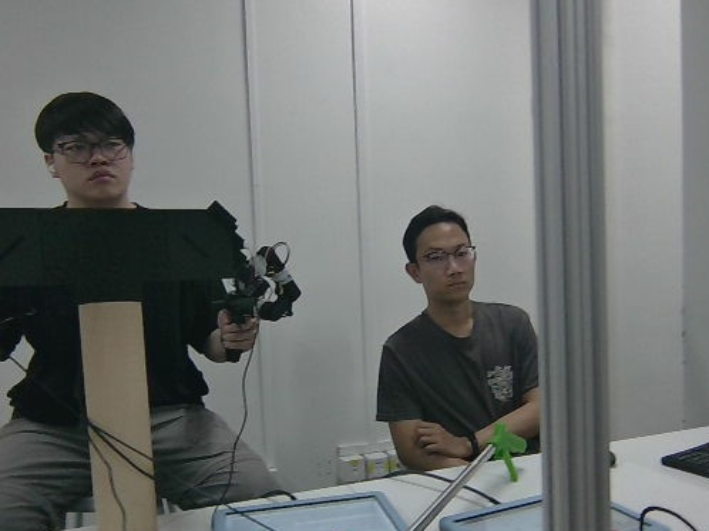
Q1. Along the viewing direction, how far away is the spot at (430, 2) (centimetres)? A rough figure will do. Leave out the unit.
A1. 276

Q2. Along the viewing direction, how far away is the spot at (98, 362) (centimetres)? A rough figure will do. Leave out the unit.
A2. 107

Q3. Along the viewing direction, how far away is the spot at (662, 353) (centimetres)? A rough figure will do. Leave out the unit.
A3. 246

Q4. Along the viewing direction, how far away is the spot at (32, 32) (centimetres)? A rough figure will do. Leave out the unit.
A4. 232

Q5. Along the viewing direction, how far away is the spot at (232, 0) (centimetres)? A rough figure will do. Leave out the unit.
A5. 253

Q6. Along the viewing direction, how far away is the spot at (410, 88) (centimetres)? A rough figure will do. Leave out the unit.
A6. 273

